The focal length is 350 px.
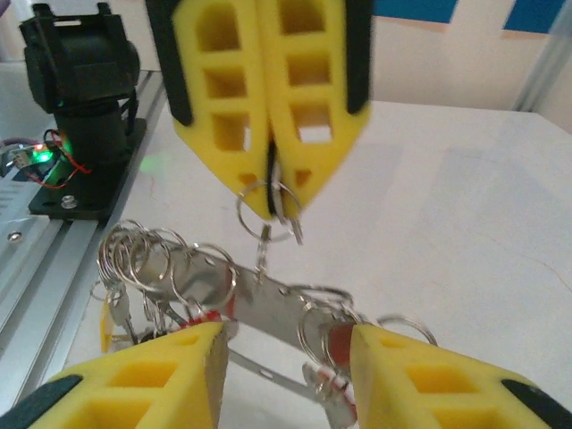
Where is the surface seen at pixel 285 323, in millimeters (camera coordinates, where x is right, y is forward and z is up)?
(0, 115, -36)

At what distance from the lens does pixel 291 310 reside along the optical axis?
4.50 inches

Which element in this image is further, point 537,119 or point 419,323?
point 537,119

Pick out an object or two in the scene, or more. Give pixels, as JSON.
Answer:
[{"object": "key", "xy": [293, 225]}, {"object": "keyring", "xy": [235, 281]}]

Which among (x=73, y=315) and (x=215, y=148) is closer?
(x=215, y=148)

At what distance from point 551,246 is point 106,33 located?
479mm

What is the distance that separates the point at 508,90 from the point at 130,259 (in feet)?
2.778

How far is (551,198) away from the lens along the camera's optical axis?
44.2 cm

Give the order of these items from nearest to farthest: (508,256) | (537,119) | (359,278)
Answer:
(359,278) → (508,256) → (537,119)

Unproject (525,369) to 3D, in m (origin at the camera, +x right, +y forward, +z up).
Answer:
(0.175, 0.251, -0.112)

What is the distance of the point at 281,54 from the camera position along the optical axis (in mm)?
83

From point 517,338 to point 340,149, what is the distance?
0.271m

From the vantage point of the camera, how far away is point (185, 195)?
36.4 cm

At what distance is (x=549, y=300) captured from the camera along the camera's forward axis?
30.5 centimetres

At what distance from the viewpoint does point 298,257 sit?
1.029 ft

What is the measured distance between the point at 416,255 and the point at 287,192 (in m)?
0.269

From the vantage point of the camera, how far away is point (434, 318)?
27.8cm

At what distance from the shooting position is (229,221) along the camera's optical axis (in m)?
0.341
